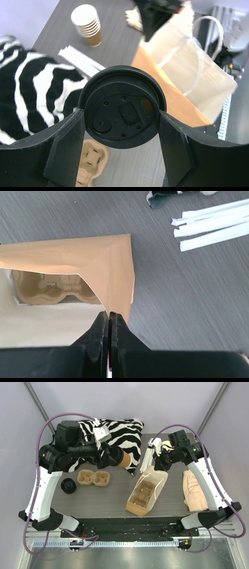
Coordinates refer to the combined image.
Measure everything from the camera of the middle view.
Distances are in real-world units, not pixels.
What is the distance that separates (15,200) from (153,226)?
0.28 meters

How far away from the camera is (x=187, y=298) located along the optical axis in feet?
1.40

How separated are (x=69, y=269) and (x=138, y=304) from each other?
312 mm

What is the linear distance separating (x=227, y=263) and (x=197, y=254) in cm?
6.1

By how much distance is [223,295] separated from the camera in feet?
1.39

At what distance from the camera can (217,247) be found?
412mm

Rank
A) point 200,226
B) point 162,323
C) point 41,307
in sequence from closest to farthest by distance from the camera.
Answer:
1. point 41,307
2. point 200,226
3. point 162,323

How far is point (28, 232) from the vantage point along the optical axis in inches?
16.19

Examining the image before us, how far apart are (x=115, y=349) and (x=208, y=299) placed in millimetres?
385

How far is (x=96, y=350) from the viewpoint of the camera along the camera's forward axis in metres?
0.08

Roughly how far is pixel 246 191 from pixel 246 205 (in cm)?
2.6

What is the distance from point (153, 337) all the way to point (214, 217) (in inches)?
10.26

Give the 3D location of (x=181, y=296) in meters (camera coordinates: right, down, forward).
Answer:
(0.116, 0.025, 0.425)

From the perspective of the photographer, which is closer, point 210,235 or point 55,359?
point 55,359

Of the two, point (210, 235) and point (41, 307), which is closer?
point (41, 307)

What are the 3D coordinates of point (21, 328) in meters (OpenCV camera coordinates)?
(-0.142, 0.062, 0.281)

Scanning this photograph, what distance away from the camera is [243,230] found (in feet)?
1.33

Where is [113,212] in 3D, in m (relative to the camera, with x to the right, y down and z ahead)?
(-0.021, -0.137, 0.406)

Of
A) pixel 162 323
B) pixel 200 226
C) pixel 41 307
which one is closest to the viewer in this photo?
pixel 41 307

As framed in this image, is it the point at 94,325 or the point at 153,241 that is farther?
the point at 153,241

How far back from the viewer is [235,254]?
0.41 meters

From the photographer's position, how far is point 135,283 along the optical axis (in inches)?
16.60

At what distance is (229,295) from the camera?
42.4cm
